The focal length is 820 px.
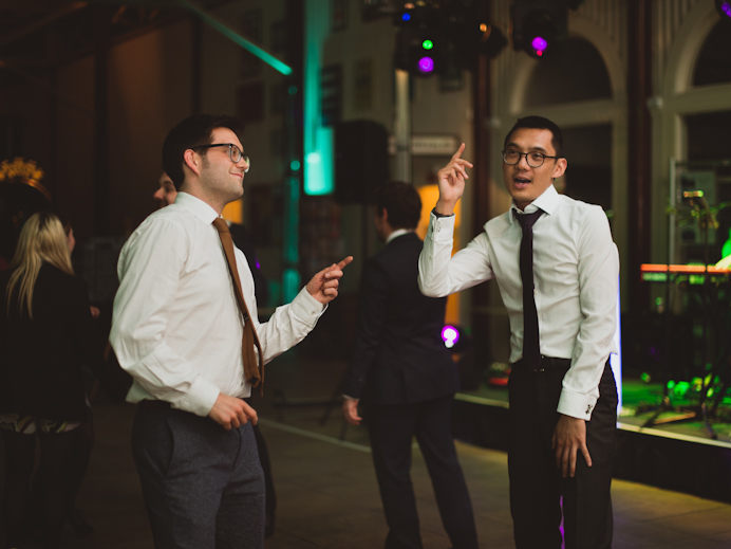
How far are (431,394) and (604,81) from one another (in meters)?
5.97

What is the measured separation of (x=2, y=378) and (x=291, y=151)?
8.17 metres

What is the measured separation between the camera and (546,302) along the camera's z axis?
2455 mm

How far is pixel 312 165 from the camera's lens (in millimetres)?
12475

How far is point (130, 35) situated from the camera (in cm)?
811

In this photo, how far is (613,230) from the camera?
323 inches

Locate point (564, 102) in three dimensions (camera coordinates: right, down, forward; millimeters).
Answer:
(2192, -1895, 9022)

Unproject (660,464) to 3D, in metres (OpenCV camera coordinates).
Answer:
(1.80, 1.16, 4.99)

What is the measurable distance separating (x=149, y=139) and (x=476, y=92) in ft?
12.5

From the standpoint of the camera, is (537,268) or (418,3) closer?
(537,268)

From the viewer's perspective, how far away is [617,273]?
97.5 inches

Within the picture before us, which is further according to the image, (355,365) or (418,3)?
(418,3)

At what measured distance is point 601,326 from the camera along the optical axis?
2332 mm

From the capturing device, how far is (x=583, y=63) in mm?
8762

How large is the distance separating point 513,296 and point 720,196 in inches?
203

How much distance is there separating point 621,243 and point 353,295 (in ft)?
14.2

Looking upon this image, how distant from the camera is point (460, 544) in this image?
353 cm

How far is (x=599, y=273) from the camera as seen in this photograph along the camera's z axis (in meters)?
2.38

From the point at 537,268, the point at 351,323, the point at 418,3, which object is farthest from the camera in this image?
the point at 351,323

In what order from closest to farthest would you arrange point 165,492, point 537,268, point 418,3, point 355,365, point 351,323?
point 165,492 < point 537,268 < point 355,365 < point 418,3 < point 351,323

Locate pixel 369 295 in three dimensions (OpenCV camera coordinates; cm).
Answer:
(2, 9, 361)

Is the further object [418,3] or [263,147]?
[263,147]

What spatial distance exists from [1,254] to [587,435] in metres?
5.08
